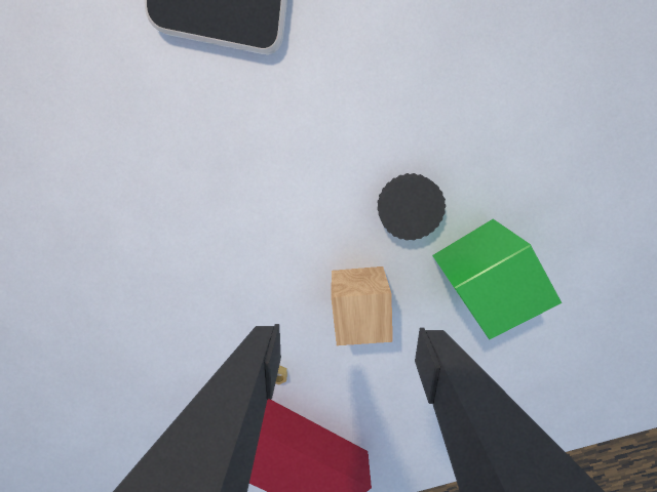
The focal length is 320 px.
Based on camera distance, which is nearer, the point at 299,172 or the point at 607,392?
the point at 299,172

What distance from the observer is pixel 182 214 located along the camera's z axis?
0.688 ft

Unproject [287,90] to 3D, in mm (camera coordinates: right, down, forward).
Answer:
(-23, -87, 180)

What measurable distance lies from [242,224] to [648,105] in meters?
0.246

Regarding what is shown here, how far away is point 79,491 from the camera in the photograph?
1.069 ft

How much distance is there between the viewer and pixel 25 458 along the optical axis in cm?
30.7

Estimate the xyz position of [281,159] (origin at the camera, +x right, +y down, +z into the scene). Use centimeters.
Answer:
(-2.8, -5.2, 19.5)

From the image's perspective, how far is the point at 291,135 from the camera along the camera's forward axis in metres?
0.190

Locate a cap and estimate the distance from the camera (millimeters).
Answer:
(411, 206), 192 millimeters

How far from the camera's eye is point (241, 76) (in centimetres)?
17.8

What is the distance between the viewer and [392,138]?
189 mm

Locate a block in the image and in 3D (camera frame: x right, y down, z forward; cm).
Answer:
(361, 305), at (2.0, 3.6, 19.3)

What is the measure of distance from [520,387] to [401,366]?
10.1cm

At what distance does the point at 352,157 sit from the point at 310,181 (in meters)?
0.030

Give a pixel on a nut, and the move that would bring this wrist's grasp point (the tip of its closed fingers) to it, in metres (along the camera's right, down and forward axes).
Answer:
(282, 376), offset (-0.044, 0.071, 0.144)

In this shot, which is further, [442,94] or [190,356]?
[190,356]

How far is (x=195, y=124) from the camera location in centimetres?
18.8

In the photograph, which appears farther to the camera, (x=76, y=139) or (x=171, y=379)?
(x=171, y=379)

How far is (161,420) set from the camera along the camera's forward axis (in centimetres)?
28.4

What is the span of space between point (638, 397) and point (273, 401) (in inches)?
11.82
